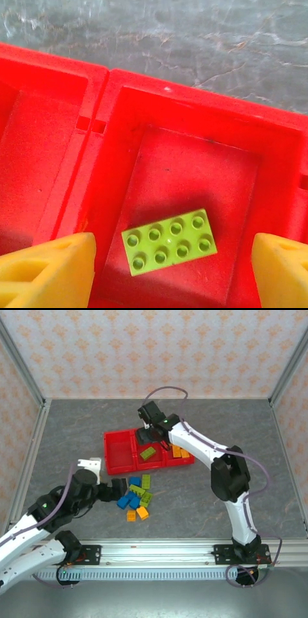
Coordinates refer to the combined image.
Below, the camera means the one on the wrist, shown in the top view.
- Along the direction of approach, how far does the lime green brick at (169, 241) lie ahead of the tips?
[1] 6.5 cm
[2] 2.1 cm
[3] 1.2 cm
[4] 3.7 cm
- 1
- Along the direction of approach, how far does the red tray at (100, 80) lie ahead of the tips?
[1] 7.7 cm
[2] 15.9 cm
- 1
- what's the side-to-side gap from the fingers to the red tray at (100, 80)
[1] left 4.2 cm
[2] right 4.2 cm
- 1
